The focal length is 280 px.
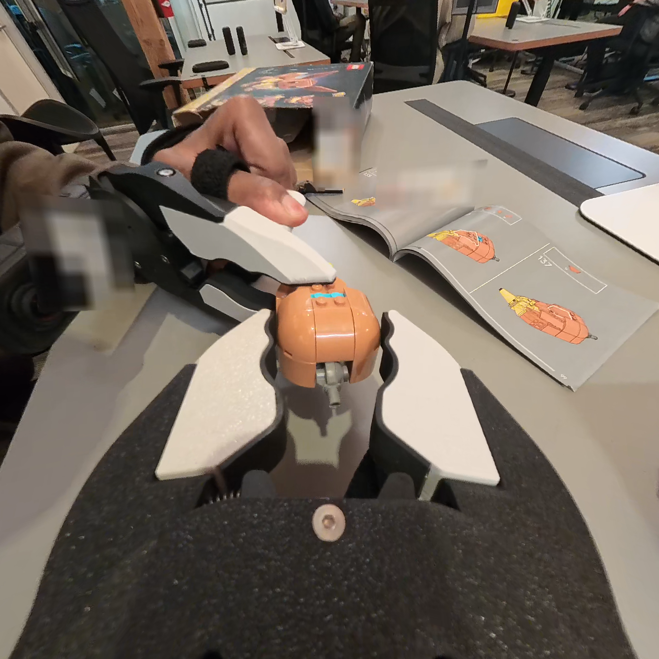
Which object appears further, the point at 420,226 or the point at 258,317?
the point at 420,226

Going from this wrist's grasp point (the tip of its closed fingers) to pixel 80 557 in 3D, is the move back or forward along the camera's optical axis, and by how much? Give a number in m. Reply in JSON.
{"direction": "back", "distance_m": 0.097}

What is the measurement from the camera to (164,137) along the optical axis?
0.26 metres

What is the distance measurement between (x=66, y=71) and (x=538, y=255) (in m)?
1.93

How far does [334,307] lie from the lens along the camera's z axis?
117 mm

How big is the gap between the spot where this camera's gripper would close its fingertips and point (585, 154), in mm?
510

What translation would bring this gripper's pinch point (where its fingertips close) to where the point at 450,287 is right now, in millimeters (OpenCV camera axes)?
(114, -31, 114)

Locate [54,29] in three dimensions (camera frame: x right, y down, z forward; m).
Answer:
(-2.895, -3.166, 2.913)

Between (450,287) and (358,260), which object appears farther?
(358,260)

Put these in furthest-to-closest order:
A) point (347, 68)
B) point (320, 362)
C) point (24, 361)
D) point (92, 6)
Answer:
point (92, 6), point (347, 68), point (24, 361), point (320, 362)

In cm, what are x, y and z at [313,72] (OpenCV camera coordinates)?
(-2.8, -46.1, 49.6)

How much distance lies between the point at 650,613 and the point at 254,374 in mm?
209

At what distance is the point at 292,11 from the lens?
352.2 centimetres

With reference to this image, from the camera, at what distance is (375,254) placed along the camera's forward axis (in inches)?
11.62

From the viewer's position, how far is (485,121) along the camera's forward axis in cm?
50.1

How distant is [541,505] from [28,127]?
0.56 metres

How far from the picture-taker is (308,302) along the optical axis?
0.12m

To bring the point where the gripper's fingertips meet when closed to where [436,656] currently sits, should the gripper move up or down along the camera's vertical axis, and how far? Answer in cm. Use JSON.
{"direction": "down", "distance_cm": 5.2}

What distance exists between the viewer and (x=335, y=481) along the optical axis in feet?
0.55

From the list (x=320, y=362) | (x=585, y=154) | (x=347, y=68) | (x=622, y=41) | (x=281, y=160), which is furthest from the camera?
(x=622, y=41)

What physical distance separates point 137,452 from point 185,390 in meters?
0.02

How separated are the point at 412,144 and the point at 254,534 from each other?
0.56 meters

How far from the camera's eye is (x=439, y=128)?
0.49 metres

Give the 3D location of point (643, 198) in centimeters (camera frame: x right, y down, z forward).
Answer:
(35.8, -14.9, 31.5)

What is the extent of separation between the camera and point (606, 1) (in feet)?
9.59

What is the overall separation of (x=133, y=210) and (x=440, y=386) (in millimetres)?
166

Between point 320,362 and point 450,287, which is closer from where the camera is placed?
point 320,362
